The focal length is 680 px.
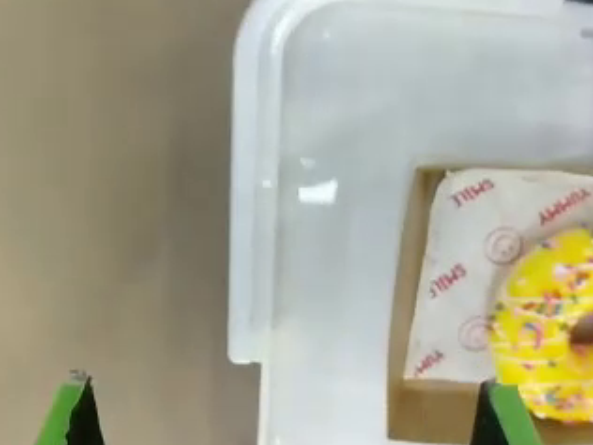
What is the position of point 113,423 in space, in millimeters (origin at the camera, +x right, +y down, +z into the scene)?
(-100, 112, 357)

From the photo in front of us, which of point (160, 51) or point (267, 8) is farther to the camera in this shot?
point (160, 51)

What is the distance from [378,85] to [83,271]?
169mm

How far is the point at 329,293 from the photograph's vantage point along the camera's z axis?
313 millimetres

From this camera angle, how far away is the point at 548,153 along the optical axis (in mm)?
282

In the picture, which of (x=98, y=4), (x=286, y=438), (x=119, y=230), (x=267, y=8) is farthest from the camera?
(x=286, y=438)

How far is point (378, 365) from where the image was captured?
325 mm

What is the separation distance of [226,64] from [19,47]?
0.099 metres

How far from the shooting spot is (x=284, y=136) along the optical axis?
0.941 feet

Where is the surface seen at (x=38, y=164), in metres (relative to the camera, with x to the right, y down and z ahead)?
(-0.124, -0.028, 0.309)

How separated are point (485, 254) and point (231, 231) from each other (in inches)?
4.51

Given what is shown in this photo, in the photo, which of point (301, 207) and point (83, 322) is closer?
point (301, 207)

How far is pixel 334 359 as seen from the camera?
12.78 inches

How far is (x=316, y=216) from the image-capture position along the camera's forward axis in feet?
0.985

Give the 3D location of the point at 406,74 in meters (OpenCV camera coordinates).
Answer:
(0.046, -0.061, 0.274)

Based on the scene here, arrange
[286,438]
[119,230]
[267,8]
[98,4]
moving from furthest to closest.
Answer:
1. [286,438]
2. [119,230]
3. [98,4]
4. [267,8]

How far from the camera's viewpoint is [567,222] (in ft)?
0.955

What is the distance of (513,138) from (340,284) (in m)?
0.102

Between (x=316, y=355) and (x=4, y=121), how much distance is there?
189 mm

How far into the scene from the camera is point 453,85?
275mm

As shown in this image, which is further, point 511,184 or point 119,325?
point 119,325

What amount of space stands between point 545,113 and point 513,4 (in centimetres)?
5.3

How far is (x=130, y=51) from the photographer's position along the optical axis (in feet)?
0.944
